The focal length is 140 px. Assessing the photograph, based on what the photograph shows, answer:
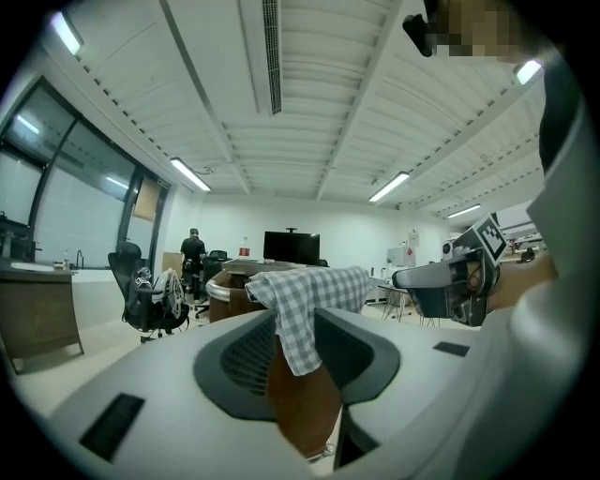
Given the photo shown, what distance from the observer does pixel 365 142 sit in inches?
74.62

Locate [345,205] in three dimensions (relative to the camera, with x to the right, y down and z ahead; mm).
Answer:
(1297, -888, 3760)

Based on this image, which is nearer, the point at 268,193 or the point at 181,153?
the point at 181,153

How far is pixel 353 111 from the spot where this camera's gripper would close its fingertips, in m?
2.08

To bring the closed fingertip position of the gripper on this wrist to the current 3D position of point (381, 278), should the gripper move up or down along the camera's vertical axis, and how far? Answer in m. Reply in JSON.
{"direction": "down", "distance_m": 0.902}

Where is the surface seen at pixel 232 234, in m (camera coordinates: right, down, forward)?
(-1.684, -0.075, 3.441)

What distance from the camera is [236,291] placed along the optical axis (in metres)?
0.23

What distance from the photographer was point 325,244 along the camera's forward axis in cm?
355.7

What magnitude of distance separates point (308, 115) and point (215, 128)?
4.210 ft

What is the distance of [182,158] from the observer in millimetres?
2207

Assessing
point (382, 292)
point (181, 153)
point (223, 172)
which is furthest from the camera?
point (382, 292)

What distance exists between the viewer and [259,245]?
11.368 feet

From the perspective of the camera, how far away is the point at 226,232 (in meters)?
3.43

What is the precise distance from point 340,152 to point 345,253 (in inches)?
95.23

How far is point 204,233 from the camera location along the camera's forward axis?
335.0 centimetres

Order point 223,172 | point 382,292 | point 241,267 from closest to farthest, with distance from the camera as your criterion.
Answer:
1. point 241,267
2. point 223,172
3. point 382,292

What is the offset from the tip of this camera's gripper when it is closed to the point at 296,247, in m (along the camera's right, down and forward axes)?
(-0.049, 0.149, 2.956)

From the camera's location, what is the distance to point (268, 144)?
2.11 m

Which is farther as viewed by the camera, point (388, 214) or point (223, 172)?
point (388, 214)

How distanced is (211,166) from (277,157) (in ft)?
4.90

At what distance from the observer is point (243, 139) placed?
1.94 meters

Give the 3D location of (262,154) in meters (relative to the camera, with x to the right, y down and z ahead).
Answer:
(-0.671, -1.537, 2.337)

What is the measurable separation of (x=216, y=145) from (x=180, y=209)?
1885mm

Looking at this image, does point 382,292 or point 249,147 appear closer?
point 249,147

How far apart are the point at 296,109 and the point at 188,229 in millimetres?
3599

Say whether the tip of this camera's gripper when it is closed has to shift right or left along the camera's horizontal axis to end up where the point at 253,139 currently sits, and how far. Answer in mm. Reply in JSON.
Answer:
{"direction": "left", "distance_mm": 734}

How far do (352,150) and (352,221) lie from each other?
198.0 centimetres
